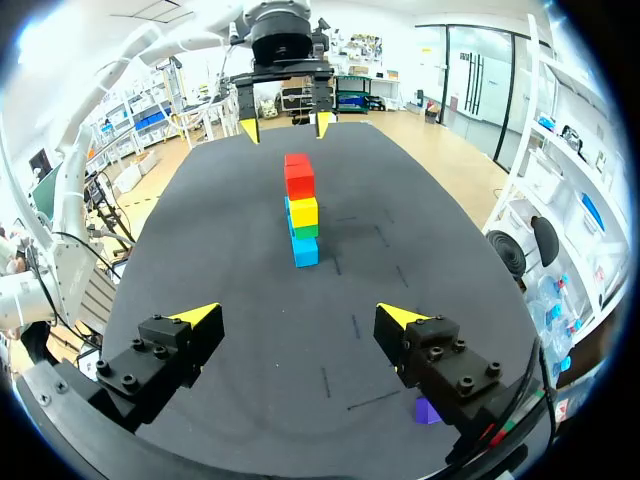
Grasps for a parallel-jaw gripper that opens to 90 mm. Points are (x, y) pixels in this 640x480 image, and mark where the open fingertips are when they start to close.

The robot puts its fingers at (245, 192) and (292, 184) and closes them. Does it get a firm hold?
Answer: No

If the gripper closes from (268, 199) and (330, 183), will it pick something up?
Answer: Yes

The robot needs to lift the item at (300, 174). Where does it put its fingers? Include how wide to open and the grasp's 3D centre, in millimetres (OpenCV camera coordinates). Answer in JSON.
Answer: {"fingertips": [[278, 195], [322, 189]], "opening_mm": 52, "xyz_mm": [-8, -49, 250]}

